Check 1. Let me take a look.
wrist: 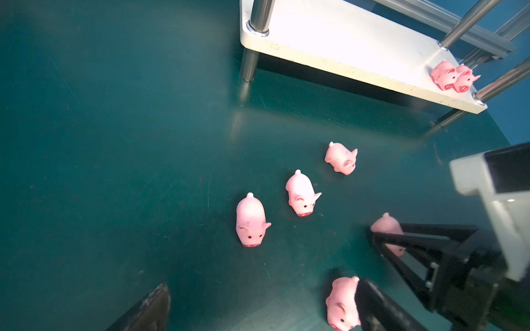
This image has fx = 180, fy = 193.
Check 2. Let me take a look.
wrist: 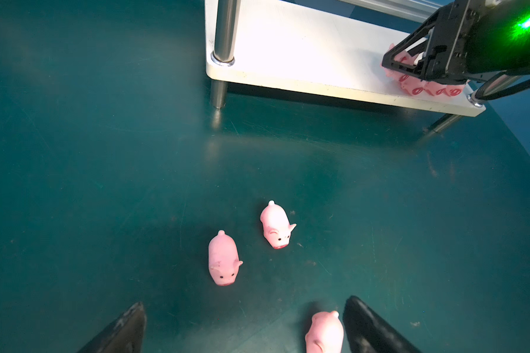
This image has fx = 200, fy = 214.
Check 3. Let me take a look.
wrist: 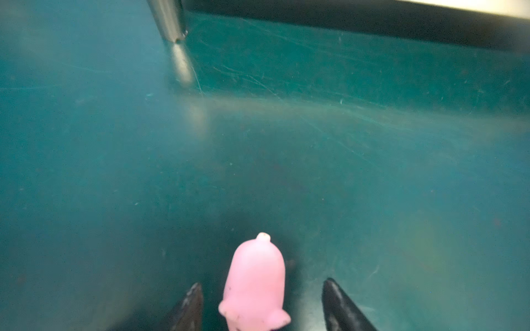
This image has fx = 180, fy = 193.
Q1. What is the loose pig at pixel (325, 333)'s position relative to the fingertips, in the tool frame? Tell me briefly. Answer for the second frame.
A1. Estimate: 3.2 inches right, 4.3 inches down and 2.0 inches forward.

